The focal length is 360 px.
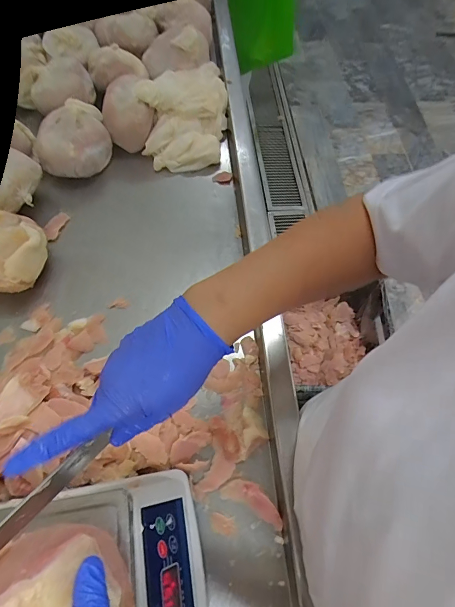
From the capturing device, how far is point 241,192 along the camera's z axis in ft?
2.153

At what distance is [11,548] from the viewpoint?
286 mm

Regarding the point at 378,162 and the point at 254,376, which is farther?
the point at 378,162

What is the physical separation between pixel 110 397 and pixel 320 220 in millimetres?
231

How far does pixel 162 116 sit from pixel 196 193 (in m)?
0.168

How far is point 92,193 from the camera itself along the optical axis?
735 millimetres

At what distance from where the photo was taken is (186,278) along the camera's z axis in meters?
0.658

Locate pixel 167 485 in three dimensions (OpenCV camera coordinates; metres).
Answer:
(-0.073, 0.223, 0.446)

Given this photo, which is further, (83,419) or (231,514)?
(231,514)

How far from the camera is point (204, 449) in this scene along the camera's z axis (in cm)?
51.4

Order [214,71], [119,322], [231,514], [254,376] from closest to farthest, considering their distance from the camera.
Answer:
1. [231,514]
2. [254,376]
3. [119,322]
4. [214,71]

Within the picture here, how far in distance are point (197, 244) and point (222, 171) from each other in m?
0.176

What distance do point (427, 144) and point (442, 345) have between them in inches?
84.97

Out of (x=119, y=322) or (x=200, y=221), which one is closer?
(x=119, y=322)

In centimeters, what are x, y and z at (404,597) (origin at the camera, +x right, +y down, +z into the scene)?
(9.4, 15.7, 19.4)

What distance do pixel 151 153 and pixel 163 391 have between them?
0.623 m

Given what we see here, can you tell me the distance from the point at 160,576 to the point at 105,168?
0.700 meters

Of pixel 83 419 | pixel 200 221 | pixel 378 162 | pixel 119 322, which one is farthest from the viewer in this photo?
pixel 378 162

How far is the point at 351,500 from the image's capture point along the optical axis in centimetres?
25.9

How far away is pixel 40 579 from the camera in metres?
0.252

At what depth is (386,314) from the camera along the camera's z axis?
988 millimetres

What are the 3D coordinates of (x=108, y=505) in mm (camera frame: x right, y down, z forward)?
(-119, 201, 362)

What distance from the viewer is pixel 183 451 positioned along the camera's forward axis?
0.504 m
